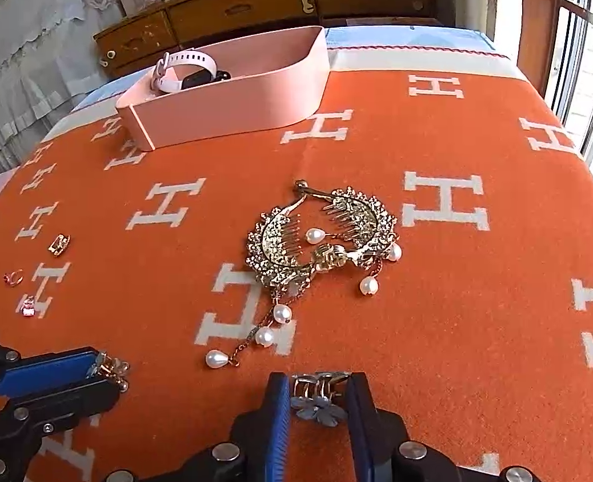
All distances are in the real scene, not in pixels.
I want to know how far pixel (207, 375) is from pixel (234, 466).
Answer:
Roughly 7.3 cm in a straight line.
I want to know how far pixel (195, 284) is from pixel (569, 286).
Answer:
Roughly 18.4 cm in a straight line.
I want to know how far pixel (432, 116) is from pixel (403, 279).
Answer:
Roughly 14.7 cm in a straight line.
